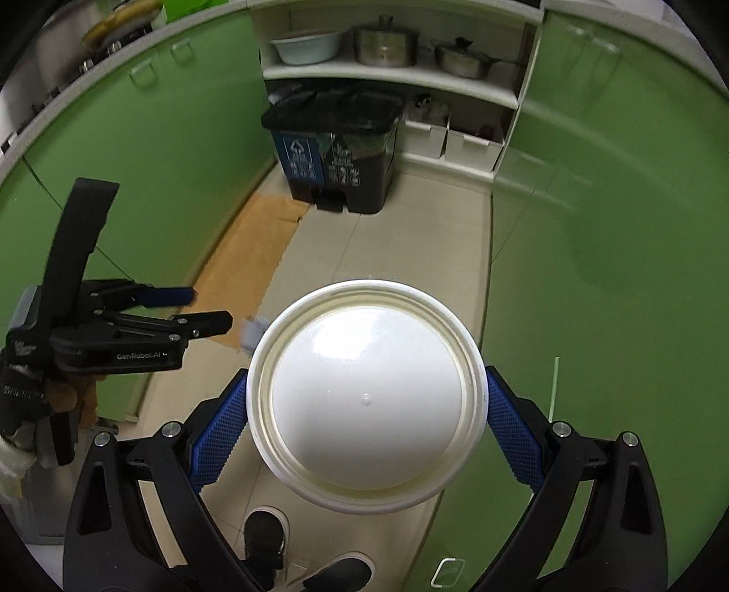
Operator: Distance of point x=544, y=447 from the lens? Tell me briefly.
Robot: About 6 cm.
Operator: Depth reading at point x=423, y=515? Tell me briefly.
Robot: I'd say 53 cm.
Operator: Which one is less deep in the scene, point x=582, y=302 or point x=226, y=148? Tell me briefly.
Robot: Point x=582, y=302.
